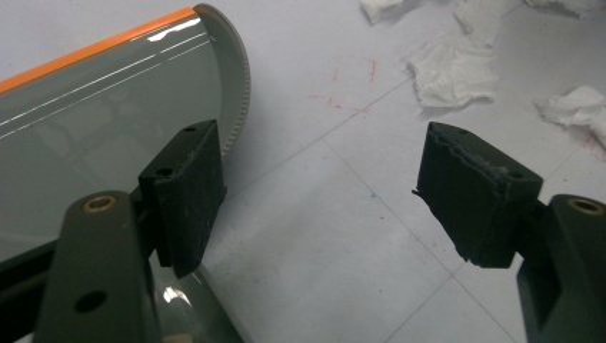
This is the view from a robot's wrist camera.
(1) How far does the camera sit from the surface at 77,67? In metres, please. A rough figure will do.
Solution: Its depth is about 0.19 meters.
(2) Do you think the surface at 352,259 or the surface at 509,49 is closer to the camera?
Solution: Closer: the surface at 352,259
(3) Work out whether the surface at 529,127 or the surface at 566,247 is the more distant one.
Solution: The surface at 529,127 is the farther one.
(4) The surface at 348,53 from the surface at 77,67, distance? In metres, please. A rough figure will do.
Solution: My estimate is 0.17 meters.
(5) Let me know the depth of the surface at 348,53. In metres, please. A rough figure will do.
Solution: I'd say 0.20 meters.
